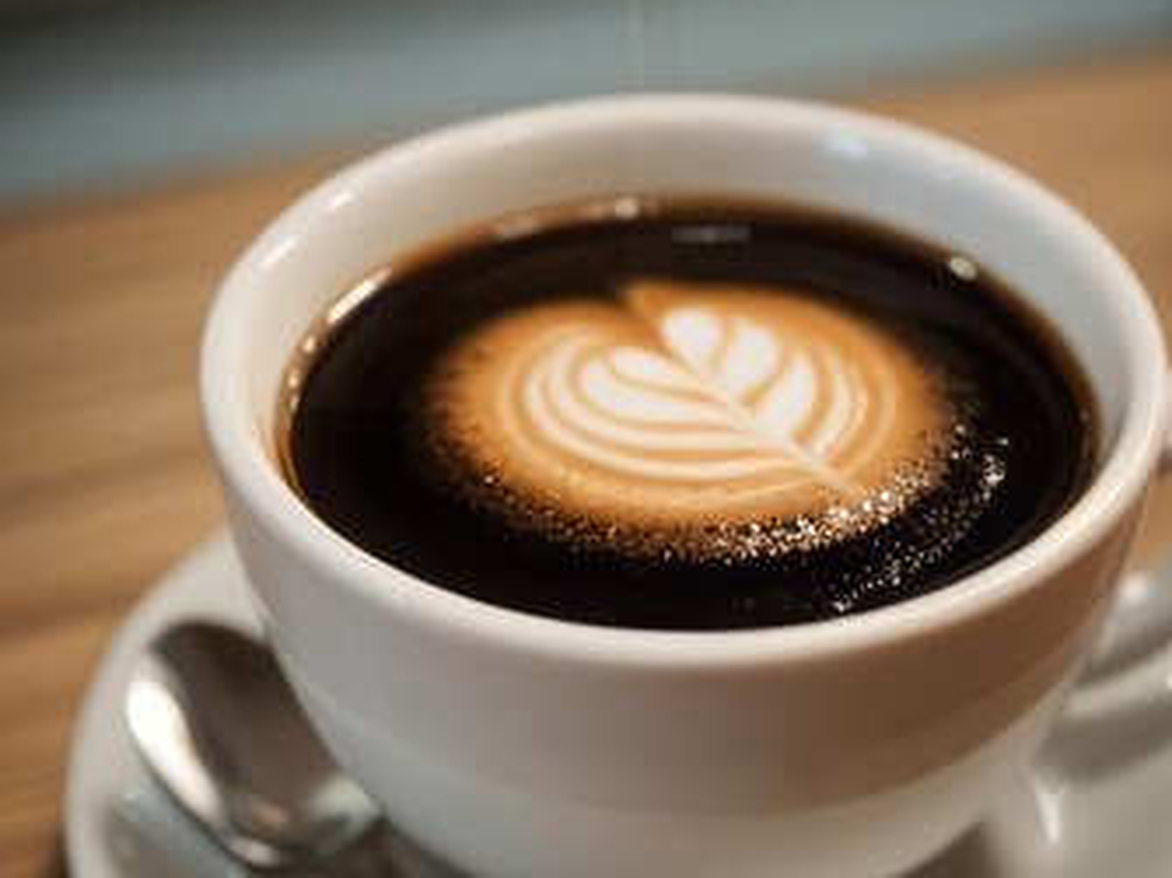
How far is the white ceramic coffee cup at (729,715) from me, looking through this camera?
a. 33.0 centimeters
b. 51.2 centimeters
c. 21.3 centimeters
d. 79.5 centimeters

a

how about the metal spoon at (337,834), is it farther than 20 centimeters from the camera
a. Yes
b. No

a

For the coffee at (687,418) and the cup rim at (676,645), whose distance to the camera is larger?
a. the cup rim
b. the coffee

b

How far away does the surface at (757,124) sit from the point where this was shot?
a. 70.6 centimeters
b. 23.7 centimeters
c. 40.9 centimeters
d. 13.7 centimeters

c

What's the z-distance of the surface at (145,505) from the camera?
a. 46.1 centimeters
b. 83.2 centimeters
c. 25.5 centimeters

a

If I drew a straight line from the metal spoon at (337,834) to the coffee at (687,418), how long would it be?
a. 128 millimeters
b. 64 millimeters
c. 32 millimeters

b

